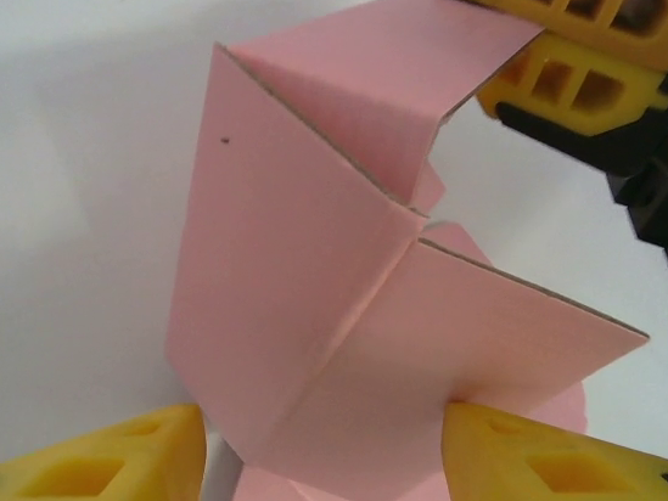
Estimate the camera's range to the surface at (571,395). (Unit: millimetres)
276 millimetres
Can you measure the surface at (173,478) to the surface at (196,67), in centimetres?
20.0 centimetres
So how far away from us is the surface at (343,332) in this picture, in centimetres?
8.3 centimetres
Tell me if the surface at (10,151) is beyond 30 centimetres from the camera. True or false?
False
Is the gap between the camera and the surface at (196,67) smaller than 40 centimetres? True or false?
True
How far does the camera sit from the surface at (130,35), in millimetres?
213 millimetres
